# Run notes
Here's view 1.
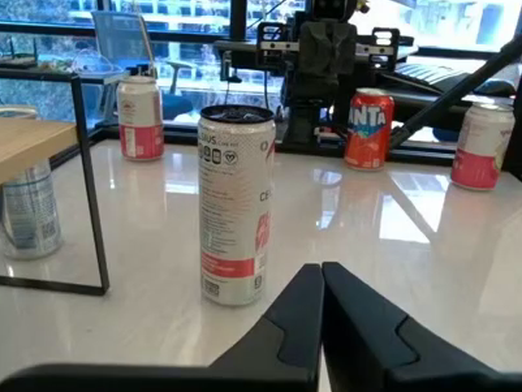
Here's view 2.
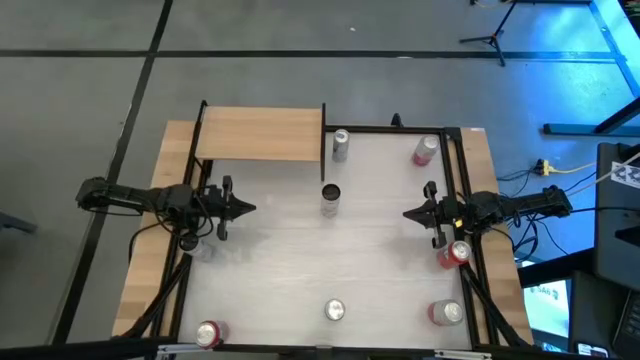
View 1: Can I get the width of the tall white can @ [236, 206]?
5.4 cm.

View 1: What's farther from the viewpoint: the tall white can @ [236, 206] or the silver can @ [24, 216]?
The silver can.

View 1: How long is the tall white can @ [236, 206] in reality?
16.8 cm.

